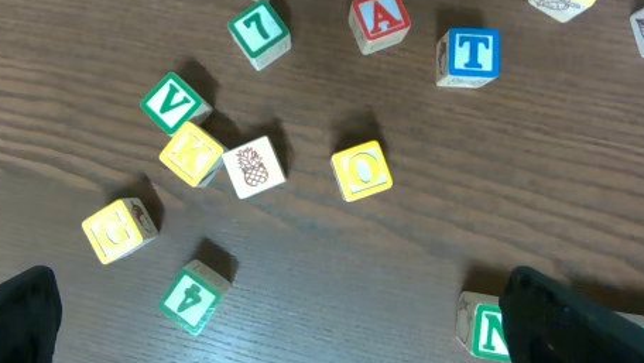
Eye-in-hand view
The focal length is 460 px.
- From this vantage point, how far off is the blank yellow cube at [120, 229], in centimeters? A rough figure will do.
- 28 cm.
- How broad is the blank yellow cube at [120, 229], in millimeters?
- 37 mm.
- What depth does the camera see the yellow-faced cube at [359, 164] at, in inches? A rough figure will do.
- 11 in.
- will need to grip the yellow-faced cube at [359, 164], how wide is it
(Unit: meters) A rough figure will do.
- 0.03 m.
